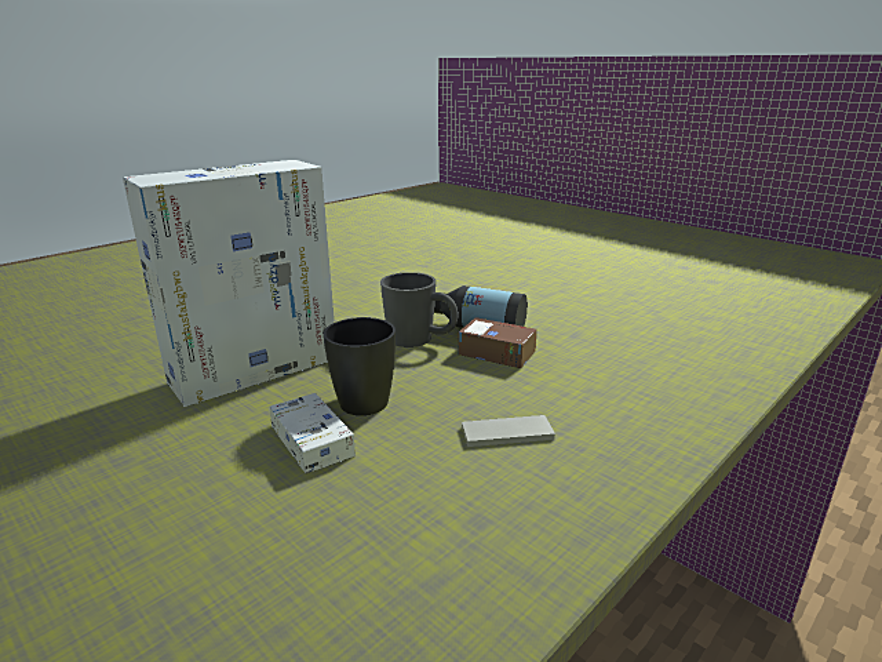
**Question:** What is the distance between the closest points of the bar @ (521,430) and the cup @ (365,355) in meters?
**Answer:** Approximately 0.09 meters

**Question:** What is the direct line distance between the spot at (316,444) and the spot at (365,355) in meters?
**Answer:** Approximately 0.10 meters

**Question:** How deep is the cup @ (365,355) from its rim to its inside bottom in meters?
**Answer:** Approximately 0.08 meters

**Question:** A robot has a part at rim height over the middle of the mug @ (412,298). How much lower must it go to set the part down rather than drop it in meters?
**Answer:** Approximately 0.08 meters

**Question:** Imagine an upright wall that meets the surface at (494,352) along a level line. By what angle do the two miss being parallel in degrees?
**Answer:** Approximately 0°

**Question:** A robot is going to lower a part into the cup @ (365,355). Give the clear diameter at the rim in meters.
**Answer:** Approximately 0.07 meters

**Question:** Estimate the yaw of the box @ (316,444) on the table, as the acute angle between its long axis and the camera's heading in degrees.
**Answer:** Approximately 33°

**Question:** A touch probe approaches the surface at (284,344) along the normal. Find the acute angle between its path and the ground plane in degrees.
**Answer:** Approximately 0°

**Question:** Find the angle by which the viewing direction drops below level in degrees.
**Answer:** Approximately 24°

